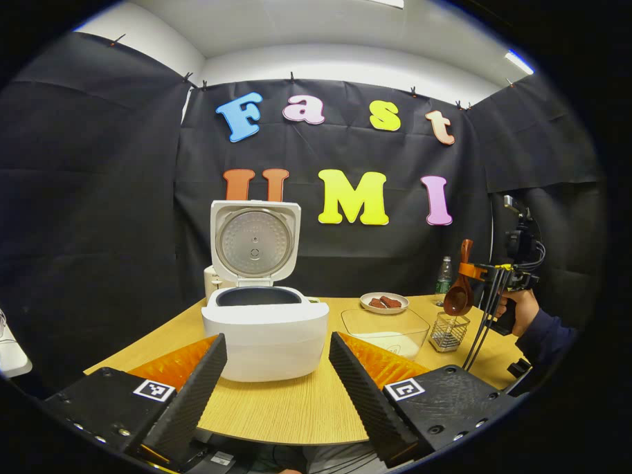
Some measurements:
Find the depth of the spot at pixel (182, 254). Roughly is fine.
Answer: 36 inches
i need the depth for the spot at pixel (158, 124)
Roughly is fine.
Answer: 28 inches
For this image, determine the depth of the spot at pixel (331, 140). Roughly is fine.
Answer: 40 inches
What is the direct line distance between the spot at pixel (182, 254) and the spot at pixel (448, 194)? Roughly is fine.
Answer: 55 inches
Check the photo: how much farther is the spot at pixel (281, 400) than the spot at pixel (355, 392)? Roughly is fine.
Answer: 7 inches
